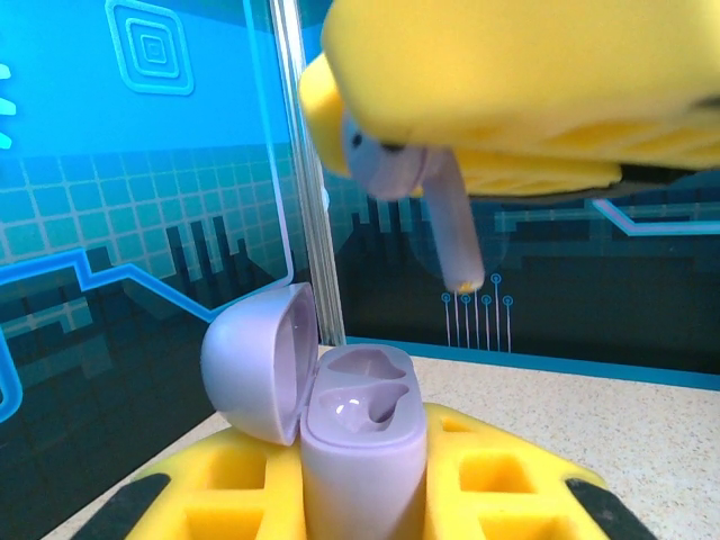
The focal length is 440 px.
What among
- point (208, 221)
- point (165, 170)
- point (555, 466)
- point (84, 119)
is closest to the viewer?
point (555, 466)

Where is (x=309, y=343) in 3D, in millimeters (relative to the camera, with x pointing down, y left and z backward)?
(14, 10, -84)

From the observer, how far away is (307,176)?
2.768ft

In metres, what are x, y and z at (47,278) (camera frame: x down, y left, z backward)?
(0.010, 0.348, -0.483)

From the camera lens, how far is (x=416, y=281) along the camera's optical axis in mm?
824

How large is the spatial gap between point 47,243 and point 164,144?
20.5cm

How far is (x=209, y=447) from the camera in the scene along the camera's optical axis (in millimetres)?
69

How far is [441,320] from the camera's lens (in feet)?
2.69

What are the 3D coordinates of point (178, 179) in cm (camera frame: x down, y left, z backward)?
(-12.9, 26.1, -62.7)

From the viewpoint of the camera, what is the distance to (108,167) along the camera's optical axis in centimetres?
54.0

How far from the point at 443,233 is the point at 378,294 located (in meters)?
0.81

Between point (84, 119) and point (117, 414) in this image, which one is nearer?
point (84, 119)

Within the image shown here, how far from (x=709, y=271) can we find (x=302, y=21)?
76.1 centimetres

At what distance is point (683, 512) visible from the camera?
0.40 m

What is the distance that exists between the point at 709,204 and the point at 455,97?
27.67 inches

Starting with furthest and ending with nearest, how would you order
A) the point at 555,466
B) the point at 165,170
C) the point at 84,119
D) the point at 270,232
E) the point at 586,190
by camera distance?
the point at 270,232
the point at 165,170
the point at 84,119
the point at 586,190
the point at 555,466

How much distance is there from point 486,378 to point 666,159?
0.66 meters

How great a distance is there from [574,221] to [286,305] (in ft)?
2.24

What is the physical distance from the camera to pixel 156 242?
600mm

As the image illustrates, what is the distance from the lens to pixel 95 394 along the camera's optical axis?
52.7 centimetres

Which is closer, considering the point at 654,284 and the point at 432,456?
the point at 432,456

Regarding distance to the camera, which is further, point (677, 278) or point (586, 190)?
point (677, 278)

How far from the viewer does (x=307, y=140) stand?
0.83 metres
